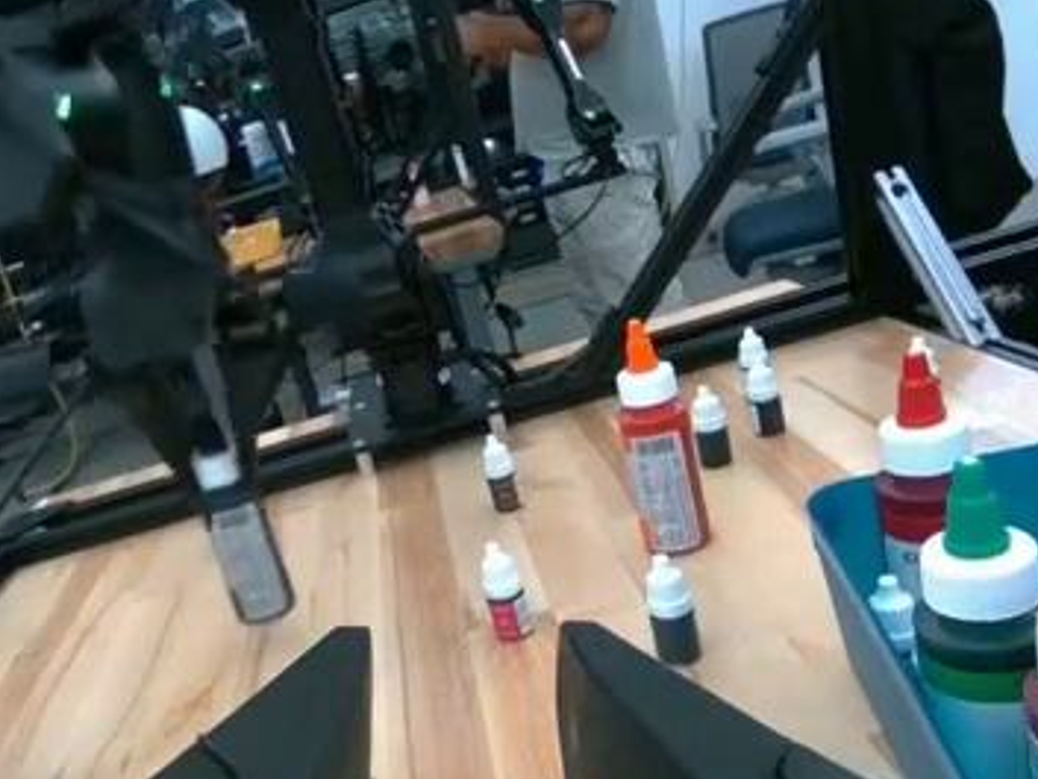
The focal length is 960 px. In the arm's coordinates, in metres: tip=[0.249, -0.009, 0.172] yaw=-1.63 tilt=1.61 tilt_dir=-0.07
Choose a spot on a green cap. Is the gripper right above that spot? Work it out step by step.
Green cap: pixel (974, 510)
Spot straight below the gripper: below the picture
Gap right in the picture ≈ 0.129 m
Gap up in the picture ≈ 0.135 m
Picture right, in the arm's axes = (cos(yaw), sin(yaw)) = (cos(-1.63), sin(-1.63)) = (-0.059, -0.998)
Picture up, in the arm's axes = (-sin(yaw), cos(yaw)) = (0.998, -0.059)
Move = gap right * picture right + gap up * picture up = 0.129 * (-0.059, -0.998) + 0.135 * (0.998, -0.059) = (0.127, -0.137) m
Target = tip + move = (0.249, -0.009) + (0.127, -0.137) = (0.376, -0.146) m
Length of the move = sqrt(0.127^2 + (-0.137)^2) = 0.187 m
Lined up (within 0.02 m)? 0.187 >= 0.02, so no
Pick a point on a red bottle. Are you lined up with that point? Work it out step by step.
Red bottle: pixel (654, 418)
Spot straight below the gripper: below the picture
Gap right in the picture ≈ 0.101 m
Gap up in the picture ≈ 0.361 m
Picture right, in the arm's axes = (cos(yaw), sin(yaw)) = (cos(-1.63), sin(-1.63)) = (-0.059, -0.998)
Picture up, in the arm's axes = (-sin(yaw), cos(yaw)) = (0.998, -0.059)
Move = gap right * picture right + gap up * picture up = 0.101 * (-0.059, -0.998) + 0.361 * (0.998, -0.059) = (0.354, -0.122) m
Target = tip + move = (0.249, -0.009) + (0.354, -0.122) = (0.603, -0.131) m
Length of the move = sqrt(0.354^2 + (-0.122)^2) = 0.374 m
Lined up (within 0.02 m)? 0.374 >= 0.02, so no
